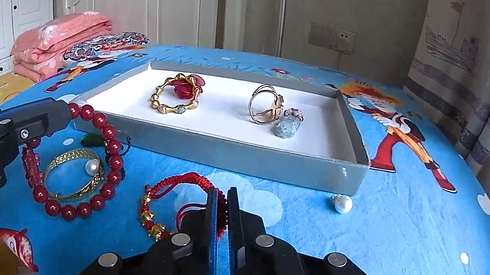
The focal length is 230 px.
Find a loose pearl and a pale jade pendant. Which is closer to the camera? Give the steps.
Loose pearl: pixel (343, 202), depth ≈ 14.7 cm
Pale jade pendant: pixel (289, 127), depth ≈ 22.4 cm
Comparison: 14.7 < 22.4
Closer: loose pearl
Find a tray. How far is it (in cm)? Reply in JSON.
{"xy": [219, 149], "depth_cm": 17.5}
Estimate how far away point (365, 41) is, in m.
0.659
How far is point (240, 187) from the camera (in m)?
0.173
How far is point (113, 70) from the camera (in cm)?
41.0
